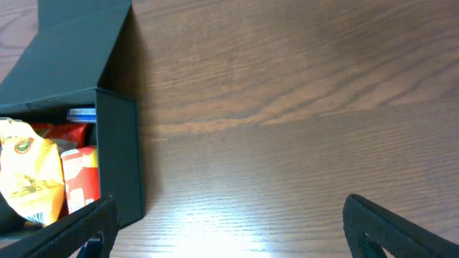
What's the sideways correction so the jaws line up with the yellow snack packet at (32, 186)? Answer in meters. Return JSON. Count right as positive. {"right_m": -0.267}
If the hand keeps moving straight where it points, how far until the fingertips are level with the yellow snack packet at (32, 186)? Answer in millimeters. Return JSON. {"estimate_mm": 179}
